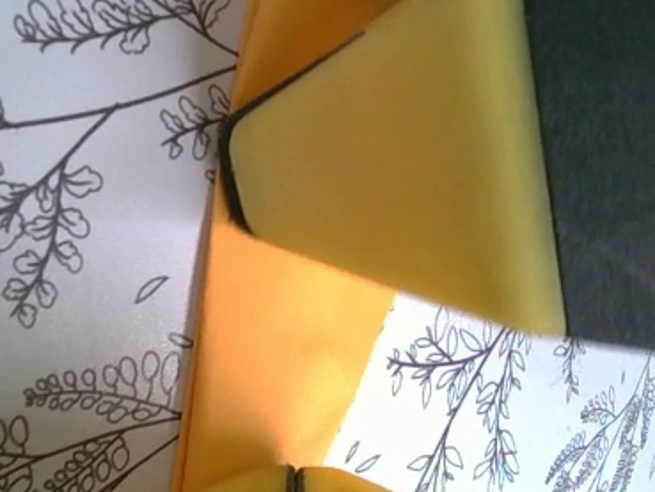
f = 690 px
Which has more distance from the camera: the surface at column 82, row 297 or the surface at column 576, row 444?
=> the surface at column 576, row 444
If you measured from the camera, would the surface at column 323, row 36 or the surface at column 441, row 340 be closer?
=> the surface at column 323, row 36
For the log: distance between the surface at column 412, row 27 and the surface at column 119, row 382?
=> approx. 5.0 centimeters
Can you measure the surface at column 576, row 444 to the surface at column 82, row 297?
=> approx. 12.3 centimeters
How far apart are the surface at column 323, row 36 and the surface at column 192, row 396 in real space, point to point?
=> approx. 5.3 centimeters
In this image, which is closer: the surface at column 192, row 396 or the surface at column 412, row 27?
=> the surface at column 412, row 27
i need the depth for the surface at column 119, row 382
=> approx. 7.9 centimeters
